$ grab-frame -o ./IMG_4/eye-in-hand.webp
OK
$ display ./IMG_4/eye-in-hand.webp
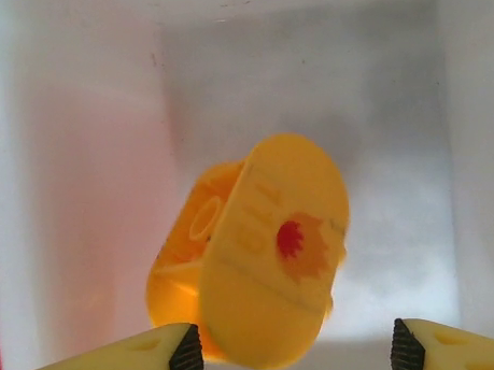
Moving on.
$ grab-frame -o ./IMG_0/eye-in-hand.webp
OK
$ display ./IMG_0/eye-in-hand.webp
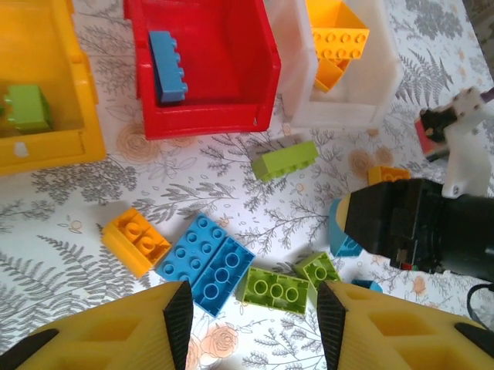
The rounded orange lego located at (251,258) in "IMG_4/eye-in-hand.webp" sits 9.6 cm from the camera.
